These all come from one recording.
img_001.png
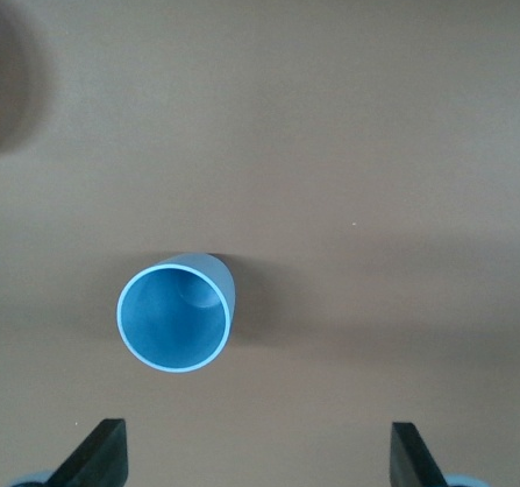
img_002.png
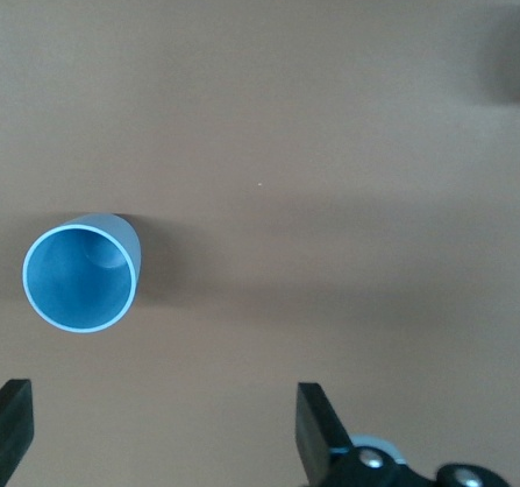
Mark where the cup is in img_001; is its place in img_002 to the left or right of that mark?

left

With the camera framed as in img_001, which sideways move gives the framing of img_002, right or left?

right

